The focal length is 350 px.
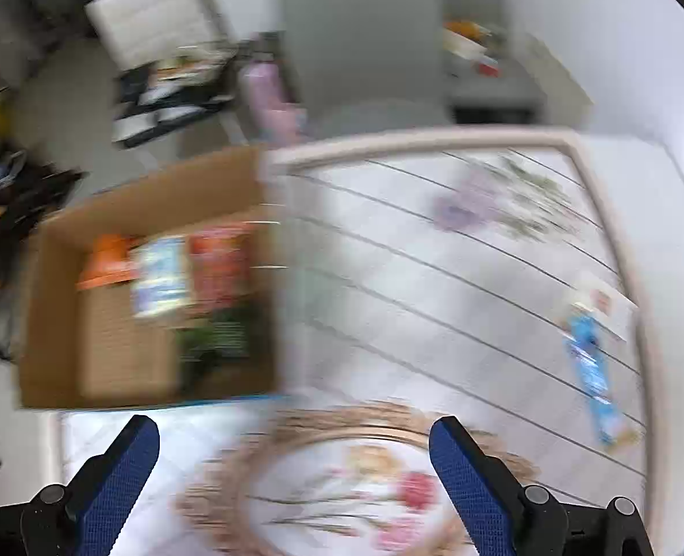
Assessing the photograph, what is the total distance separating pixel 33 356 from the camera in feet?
0.990

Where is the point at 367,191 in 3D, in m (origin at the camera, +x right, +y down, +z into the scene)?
(0.033, -0.110, 0.445)

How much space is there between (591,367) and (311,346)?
0.332m

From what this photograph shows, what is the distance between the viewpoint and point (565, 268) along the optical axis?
390mm

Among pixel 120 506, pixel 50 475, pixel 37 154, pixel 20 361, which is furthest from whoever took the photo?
pixel 37 154

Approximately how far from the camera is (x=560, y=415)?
0.329 meters

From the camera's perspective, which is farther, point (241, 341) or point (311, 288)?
point (311, 288)

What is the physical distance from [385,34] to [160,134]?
2.555 feet

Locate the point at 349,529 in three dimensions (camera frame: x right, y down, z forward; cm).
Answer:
(1.7, 26.0, 30.4)

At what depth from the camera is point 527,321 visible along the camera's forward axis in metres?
0.371

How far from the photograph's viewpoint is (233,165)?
14.41 inches

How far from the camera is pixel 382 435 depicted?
1.115 feet

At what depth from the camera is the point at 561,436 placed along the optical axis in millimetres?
320

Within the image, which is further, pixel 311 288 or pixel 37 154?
pixel 37 154

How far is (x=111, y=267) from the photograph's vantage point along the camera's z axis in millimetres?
377

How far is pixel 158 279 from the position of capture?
0.369 m

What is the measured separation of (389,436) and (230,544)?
22.1cm

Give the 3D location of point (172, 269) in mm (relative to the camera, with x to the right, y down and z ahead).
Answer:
(-192, -13, 372)

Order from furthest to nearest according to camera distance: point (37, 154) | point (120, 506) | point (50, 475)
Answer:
point (37, 154), point (50, 475), point (120, 506)

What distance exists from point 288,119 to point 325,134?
20.8 cm

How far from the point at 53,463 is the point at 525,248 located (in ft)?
2.369

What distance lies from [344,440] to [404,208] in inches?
10.98

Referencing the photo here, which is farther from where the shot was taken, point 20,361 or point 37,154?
point 37,154
